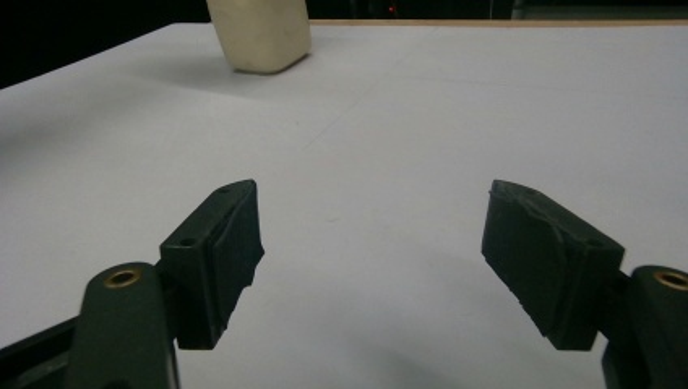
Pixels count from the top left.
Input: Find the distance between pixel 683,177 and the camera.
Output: Estimated at 176 millimeters.
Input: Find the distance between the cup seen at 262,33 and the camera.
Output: Estimated at 341 millimeters.
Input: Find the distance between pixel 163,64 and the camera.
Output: Estimated at 461 millimeters.
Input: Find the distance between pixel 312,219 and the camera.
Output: Estimated at 192 millimeters.
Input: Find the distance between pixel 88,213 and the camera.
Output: Estimated at 227 millimeters.
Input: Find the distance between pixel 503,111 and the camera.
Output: Estimated at 250 millimeters.
